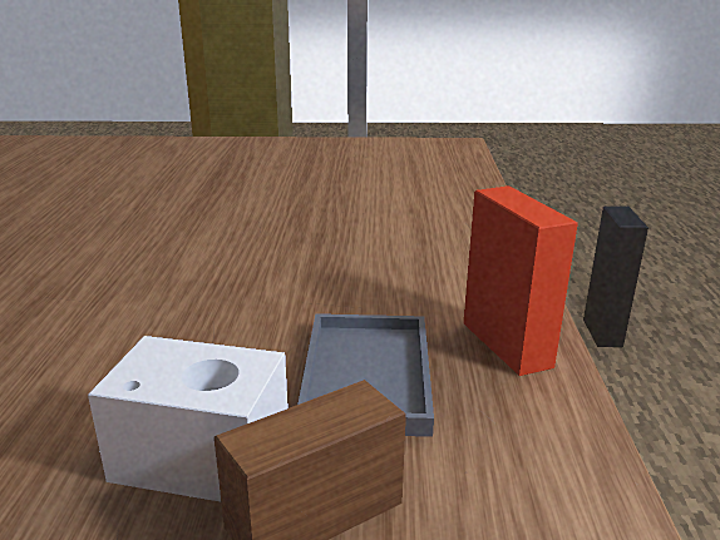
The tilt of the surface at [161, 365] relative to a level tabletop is 0°.
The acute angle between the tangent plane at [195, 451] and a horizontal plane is 90°.
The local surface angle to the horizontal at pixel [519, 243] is 90°.
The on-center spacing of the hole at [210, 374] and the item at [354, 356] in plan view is 0.105m.
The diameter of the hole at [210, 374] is 0.026m.
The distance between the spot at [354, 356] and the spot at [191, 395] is 0.138m.
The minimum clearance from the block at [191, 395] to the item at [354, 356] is 0.005m.
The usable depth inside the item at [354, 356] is 0.008m.
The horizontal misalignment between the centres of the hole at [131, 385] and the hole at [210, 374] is 0.035m.
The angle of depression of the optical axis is 25°.
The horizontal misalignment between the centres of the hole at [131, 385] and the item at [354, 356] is 0.137m.
